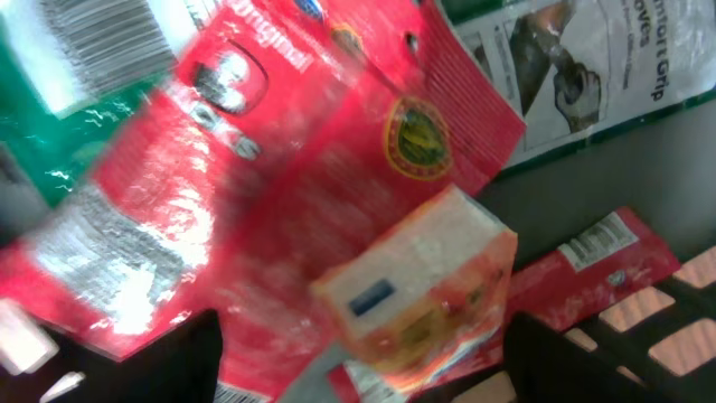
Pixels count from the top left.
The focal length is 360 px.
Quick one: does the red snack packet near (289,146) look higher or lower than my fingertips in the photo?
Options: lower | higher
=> higher
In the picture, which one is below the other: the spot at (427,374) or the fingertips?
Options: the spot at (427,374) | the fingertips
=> the spot at (427,374)
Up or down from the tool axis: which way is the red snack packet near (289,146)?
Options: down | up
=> up
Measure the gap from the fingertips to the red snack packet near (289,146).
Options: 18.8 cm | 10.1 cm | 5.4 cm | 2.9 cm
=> 5.4 cm
